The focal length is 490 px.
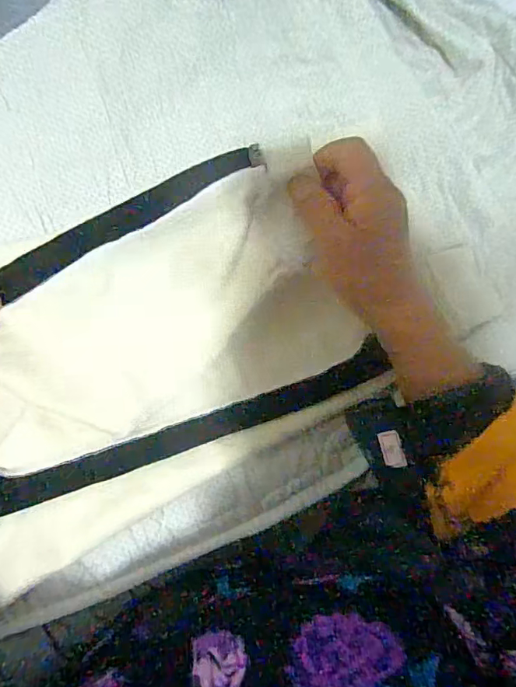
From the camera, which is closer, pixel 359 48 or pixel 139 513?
pixel 139 513

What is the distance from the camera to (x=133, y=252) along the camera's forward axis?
0.334 metres

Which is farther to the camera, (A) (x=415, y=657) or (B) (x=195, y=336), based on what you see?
(B) (x=195, y=336)

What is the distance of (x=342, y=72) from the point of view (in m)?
0.423

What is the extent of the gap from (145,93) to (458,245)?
0.287m

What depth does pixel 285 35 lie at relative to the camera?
42.7 centimetres

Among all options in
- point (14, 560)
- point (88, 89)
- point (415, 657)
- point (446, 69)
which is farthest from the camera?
point (446, 69)

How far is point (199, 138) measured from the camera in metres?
0.410

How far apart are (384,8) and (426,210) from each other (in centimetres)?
19.4

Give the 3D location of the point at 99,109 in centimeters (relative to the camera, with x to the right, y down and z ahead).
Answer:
(-12.8, -18.8, 39.1)

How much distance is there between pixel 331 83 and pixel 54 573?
0.446 m

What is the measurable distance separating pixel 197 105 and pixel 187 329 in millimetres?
199

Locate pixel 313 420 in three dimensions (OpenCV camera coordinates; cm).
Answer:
(4.3, 5.9, 37.7)

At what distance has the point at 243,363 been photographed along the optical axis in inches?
14.28

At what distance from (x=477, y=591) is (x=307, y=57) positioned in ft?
1.404

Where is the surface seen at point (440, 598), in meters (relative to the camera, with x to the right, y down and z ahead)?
(0.105, 0.148, 0.283)

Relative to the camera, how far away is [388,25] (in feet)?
1.428

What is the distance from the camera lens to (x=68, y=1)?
0.387 metres

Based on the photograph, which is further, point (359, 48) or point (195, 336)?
point (359, 48)

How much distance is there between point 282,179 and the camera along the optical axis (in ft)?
1.038

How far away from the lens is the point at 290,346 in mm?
365

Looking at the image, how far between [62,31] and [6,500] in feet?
1.180

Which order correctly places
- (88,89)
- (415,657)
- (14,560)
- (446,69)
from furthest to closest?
(446,69), (88,89), (14,560), (415,657)
